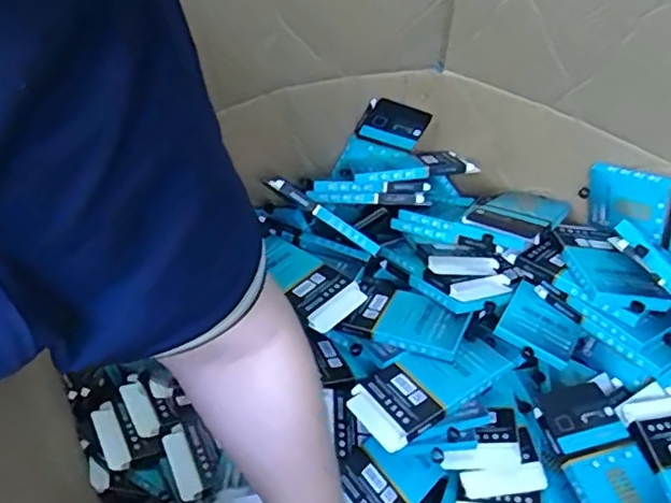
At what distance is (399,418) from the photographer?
566 millimetres

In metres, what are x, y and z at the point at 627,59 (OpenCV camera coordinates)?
(0.270, -0.178, 0.564)

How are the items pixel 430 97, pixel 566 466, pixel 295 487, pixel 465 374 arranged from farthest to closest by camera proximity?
pixel 430 97
pixel 465 374
pixel 566 466
pixel 295 487

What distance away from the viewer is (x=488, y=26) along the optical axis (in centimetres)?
62.6

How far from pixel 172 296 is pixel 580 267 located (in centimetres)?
50.2

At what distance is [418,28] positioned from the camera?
63.4 centimetres

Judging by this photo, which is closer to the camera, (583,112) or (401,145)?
(583,112)

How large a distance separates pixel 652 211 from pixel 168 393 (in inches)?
21.12

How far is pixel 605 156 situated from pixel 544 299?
0.17 meters

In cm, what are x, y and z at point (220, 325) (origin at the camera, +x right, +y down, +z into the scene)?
(-5.1, 3.3, 27.4)

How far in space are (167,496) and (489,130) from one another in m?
0.53

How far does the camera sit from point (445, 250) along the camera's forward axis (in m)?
0.69

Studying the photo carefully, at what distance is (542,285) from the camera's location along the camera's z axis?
0.64 meters

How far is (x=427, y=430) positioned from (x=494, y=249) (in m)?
0.22

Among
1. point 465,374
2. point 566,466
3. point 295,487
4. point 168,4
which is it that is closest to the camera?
point 168,4

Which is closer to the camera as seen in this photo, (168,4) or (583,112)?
(168,4)

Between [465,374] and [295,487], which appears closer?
[295,487]

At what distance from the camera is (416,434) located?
0.56 meters

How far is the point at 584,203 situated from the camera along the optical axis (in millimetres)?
692

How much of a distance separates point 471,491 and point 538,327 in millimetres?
177

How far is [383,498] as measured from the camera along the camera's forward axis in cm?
57.3

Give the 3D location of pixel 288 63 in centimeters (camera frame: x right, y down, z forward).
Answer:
(-5.1, -20.5, 66.5)

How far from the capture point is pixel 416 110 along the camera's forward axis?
725 millimetres
